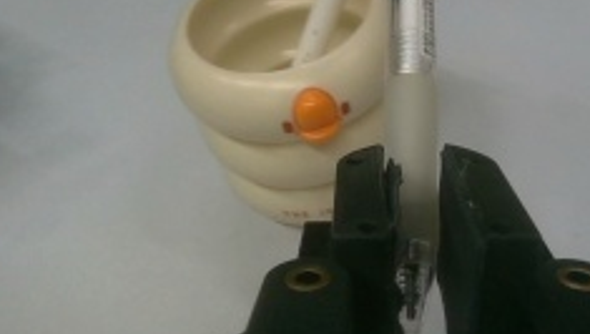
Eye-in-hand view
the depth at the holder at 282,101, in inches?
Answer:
That's 7.9 in.
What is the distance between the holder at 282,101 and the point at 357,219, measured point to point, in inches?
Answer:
4.9 in or so.
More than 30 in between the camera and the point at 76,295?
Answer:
no
